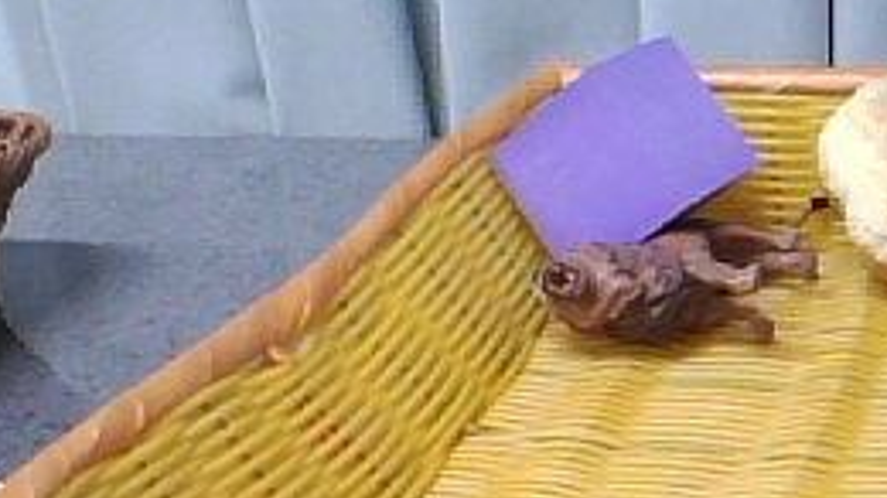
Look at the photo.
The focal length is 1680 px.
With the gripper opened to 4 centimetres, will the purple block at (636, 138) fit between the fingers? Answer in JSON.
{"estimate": false}
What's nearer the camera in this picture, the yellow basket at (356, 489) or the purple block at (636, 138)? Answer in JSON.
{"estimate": "yellow basket"}
